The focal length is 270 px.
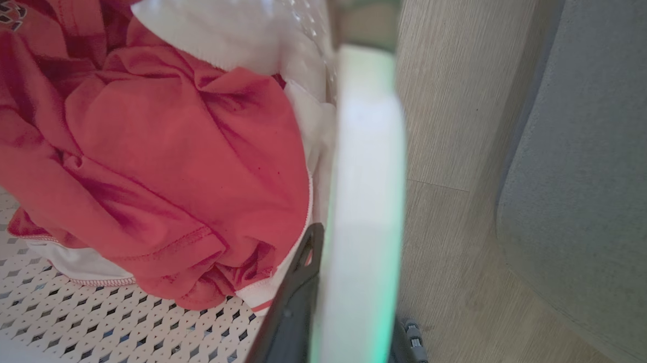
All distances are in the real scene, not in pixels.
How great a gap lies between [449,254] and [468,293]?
0.078 m

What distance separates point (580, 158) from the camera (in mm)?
197

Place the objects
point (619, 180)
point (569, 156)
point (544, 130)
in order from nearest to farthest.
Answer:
point (619, 180), point (569, 156), point (544, 130)

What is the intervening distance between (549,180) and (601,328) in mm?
113

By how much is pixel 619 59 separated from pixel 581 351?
1.702 ft

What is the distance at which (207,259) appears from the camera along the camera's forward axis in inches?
7.72

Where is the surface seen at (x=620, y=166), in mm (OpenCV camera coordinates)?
(193, -10, 165)

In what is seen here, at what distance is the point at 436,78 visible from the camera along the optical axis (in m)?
0.401

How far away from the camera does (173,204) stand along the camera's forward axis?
0.189 meters

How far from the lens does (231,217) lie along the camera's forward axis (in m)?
0.192

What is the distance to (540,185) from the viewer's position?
9.07 inches

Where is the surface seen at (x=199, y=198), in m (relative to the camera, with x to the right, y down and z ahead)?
(-0.086, 0.012, 0.189)

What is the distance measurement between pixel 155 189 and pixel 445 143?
15.01 inches

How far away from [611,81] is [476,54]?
0.769ft

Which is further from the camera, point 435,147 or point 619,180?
point 435,147

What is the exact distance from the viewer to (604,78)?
191mm

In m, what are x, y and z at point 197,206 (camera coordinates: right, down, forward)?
(-0.088, 0.017, 0.191)

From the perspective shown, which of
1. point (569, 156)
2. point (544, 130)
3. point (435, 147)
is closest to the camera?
point (569, 156)

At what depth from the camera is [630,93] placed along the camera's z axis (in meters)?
0.169

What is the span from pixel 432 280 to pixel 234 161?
0.396 metres

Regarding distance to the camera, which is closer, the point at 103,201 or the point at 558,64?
the point at 103,201

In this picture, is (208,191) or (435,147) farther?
(435,147)

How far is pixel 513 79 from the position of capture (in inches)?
15.14
